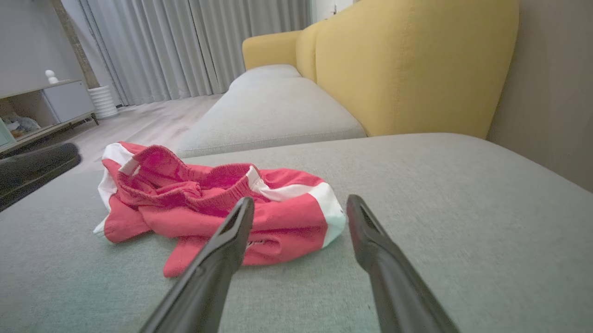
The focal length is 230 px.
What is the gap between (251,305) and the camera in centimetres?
17.8

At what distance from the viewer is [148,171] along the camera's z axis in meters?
0.27

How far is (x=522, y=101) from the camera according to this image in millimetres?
517

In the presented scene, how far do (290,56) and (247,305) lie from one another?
2834mm

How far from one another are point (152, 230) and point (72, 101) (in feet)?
9.75

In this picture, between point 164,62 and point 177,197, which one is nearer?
point 177,197

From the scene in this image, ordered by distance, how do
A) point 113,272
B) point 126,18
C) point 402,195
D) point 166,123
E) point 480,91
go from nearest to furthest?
point 113,272
point 402,195
point 480,91
point 166,123
point 126,18

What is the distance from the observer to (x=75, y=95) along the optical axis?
2225mm

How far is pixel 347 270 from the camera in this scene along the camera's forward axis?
0.19m

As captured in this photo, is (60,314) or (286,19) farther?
(286,19)

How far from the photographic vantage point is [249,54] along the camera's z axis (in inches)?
106.47

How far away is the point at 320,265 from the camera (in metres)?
0.20

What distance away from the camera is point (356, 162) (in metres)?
0.35

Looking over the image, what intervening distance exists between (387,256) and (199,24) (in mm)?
3919

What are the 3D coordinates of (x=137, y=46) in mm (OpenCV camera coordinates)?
(-2202, -1918, 3068)

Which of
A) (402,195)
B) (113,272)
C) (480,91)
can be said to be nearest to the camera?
(113,272)

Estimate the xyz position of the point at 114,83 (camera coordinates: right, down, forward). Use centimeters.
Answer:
(-265.3, -149.5, 323.9)

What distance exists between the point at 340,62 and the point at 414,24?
0.48 m

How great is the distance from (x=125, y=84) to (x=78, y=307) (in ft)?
13.68

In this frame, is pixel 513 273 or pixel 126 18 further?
pixel 126 18

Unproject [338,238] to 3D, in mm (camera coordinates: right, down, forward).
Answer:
(41, 52, 223)

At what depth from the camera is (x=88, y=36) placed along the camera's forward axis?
2.83m

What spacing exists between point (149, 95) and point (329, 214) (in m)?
4.14
